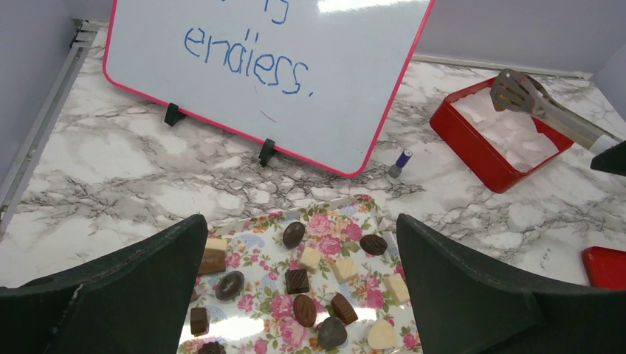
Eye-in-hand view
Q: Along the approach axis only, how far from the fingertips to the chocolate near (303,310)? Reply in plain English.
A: The chocolate near (303,310): 39 mm.
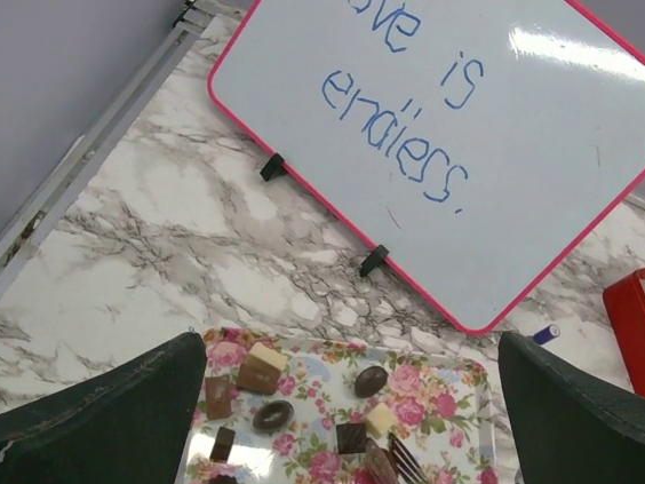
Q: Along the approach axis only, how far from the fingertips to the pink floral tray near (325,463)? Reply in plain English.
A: The pink floral tray near (325,463): 79 mm.
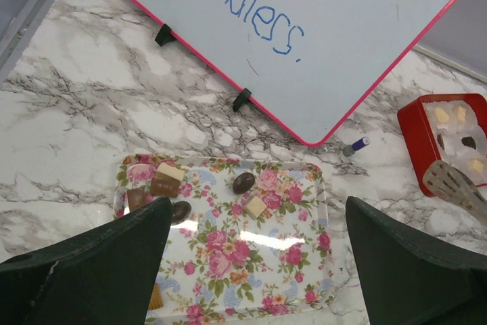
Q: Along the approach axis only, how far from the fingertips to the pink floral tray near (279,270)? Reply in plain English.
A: The pink floral tray near (279,270): 72 mm.
